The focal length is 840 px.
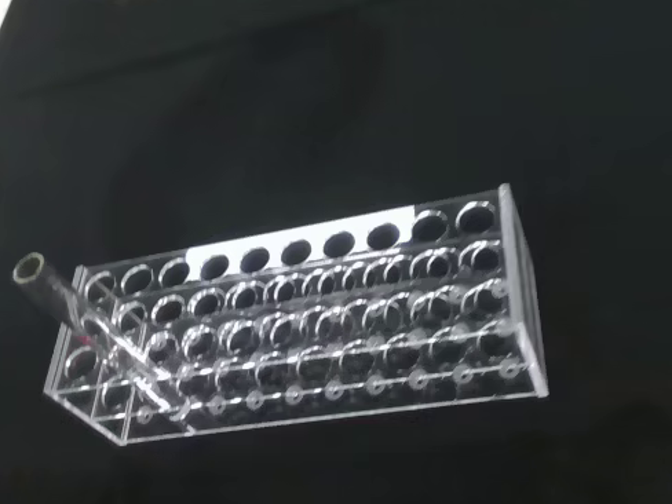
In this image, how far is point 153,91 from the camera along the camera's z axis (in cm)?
68.0

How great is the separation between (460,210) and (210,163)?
245mm

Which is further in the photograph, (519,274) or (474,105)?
(474,105)

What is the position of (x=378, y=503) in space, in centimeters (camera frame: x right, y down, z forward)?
(2.1, 12.5, 41.7)

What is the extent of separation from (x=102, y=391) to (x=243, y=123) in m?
0.24

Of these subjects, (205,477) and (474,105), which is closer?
(205,477)

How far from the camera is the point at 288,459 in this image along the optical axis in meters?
0.45

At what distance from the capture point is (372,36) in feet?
2.05

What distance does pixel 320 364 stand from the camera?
44.1cm

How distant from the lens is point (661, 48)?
1.719 feet

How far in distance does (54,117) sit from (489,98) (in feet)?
1.21

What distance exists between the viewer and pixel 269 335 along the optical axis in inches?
17.47

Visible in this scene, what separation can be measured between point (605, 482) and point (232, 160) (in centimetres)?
33.8

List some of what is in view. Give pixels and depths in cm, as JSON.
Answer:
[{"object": "tube", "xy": [79, 324], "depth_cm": 40.9}]

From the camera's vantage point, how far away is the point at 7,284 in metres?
0.61

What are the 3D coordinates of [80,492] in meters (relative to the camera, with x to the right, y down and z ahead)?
(-0.146, 0.138, 0.481)

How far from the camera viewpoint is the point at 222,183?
590 mm

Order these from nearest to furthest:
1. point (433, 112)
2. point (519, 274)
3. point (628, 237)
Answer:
point (519, 274) < point (628, 237) < point (433, 112)
